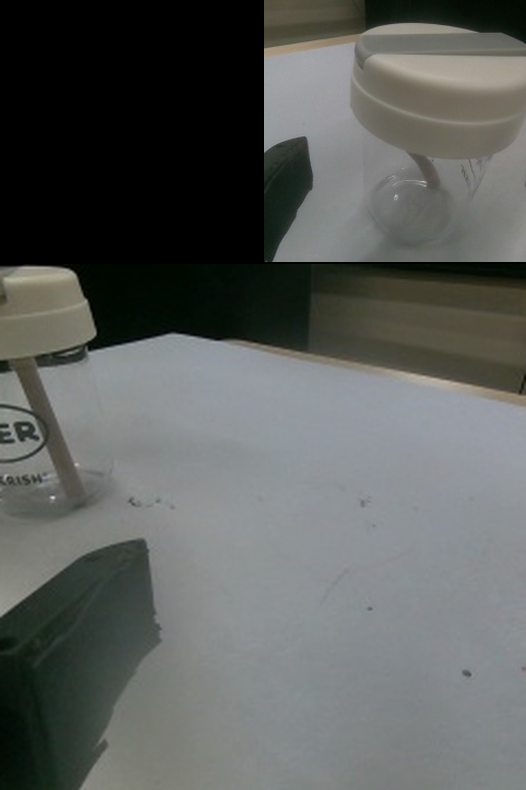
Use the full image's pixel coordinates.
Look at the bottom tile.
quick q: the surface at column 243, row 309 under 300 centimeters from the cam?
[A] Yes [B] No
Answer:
A
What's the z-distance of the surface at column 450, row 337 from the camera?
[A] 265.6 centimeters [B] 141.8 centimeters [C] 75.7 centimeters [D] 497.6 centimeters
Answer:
B
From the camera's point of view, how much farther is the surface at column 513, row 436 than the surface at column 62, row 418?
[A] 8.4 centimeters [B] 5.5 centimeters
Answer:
A
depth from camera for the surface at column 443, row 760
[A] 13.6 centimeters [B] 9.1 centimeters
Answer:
A
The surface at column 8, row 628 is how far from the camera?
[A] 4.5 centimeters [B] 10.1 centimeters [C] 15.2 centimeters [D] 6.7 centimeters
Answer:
D
